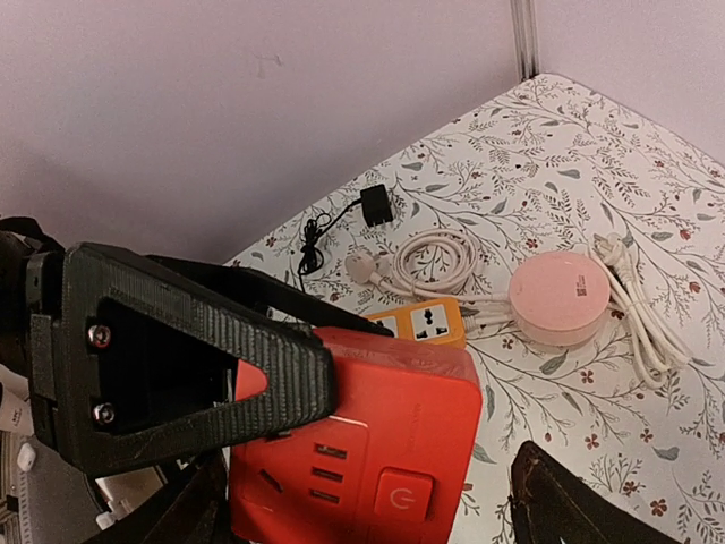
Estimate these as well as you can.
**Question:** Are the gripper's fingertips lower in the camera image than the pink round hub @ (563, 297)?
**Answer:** Yep.

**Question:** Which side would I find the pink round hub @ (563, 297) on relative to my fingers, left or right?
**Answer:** Right.

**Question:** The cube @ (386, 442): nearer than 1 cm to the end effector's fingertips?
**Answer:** Nope.

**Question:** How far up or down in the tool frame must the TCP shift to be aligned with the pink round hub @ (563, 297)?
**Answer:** Down: 73 mm.

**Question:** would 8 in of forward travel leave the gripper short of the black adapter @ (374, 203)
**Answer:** Yep.

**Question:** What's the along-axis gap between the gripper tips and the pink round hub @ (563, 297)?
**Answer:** 222 mm.

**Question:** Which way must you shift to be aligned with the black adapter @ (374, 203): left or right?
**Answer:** Right.

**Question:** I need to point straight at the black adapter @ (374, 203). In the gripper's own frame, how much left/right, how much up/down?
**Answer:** Right: 15 mm; down: 42 mm.

